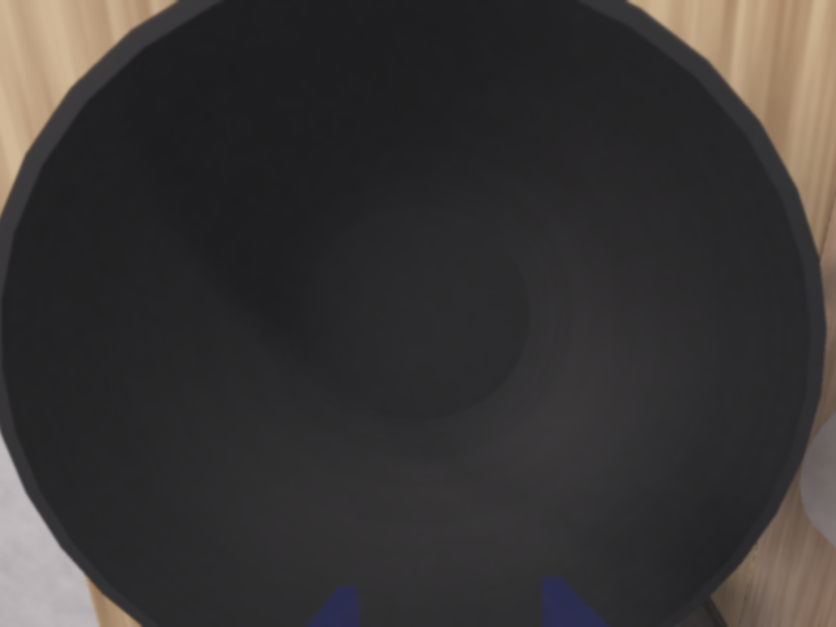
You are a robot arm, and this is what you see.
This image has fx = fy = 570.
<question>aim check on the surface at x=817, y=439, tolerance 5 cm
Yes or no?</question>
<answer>No.</answer>
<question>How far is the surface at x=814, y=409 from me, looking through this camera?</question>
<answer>I'd say 11.3 cm.</answer>
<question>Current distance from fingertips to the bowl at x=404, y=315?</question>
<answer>Close to 9.3 cm.</answer>
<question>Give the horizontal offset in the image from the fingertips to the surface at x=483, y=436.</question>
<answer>Estimate: 1.3 cm to the right.</answer>
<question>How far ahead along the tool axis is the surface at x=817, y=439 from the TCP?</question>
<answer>About 9.5 cm, forward only.</answer>
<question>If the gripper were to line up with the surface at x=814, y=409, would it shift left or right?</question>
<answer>I'd say right.</answer>
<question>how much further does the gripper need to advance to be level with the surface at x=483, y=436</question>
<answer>Something like 9.0 cm.</answer>
